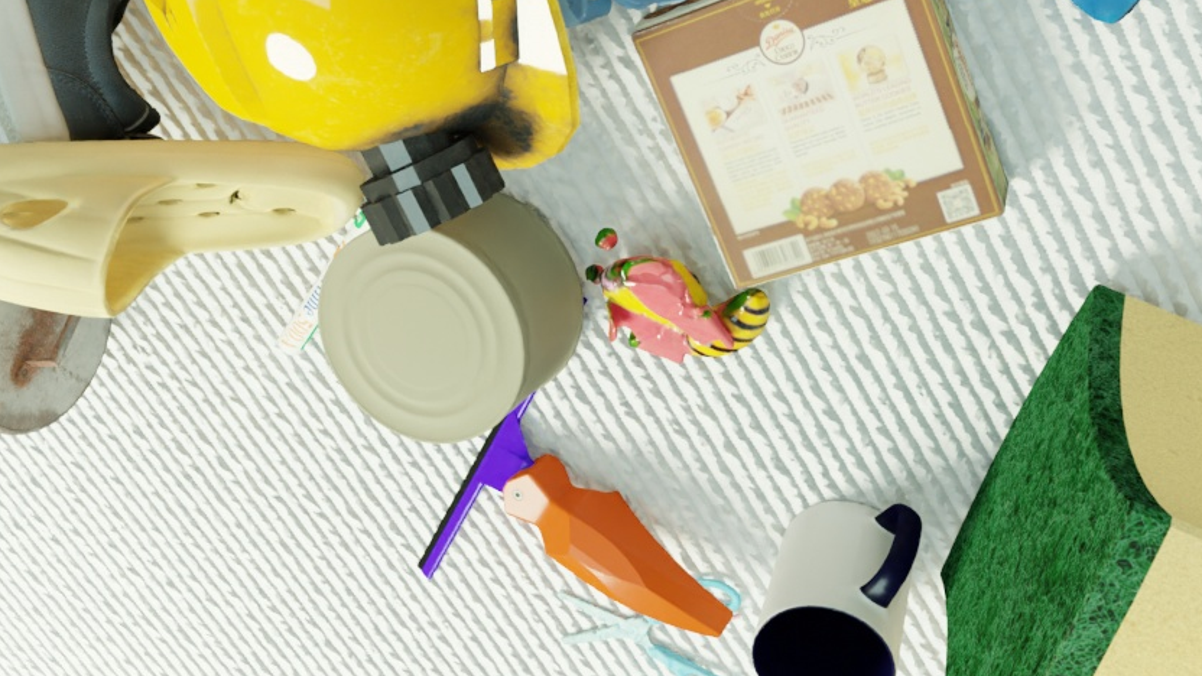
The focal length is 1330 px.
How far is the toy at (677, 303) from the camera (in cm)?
71.6
